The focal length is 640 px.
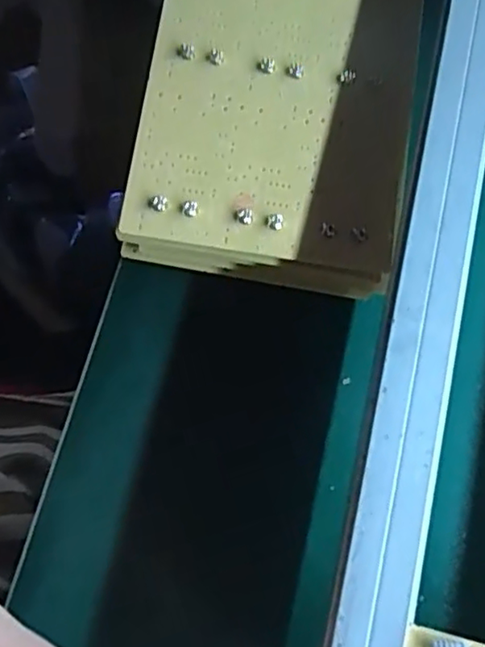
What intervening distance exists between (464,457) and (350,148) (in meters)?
0.138

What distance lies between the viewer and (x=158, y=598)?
12.27 inches

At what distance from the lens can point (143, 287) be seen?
11.13 inches

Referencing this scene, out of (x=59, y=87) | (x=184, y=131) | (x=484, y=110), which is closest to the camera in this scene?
(x=484, y=110)

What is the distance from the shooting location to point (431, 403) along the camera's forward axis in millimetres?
217

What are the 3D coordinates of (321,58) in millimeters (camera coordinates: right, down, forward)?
(35, -117, 274)

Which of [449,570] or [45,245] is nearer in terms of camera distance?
[449,570]

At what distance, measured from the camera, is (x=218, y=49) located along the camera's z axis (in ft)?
0.886

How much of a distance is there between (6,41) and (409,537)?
3.129 feet

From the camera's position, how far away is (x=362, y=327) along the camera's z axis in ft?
0.928

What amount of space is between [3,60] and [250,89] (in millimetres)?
811

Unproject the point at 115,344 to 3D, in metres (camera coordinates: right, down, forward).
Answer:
(-0.055, 0.009, 0.280)

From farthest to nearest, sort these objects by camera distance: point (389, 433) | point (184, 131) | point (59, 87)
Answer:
point (59, 87)
point (184, 131)
point (389, 433)

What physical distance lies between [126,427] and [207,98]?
0.469 ft

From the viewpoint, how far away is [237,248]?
10.20 inches

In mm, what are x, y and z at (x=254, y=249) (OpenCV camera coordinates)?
(5, -30, 257)

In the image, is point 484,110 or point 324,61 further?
point 324,61

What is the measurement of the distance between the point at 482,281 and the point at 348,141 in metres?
0.088

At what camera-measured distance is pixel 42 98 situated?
0.837 meters

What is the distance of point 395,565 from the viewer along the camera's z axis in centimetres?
20.8

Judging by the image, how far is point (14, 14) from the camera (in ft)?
2.920

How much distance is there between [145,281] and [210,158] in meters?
0.061

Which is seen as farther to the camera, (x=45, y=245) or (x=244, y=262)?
(x=45, y=245)
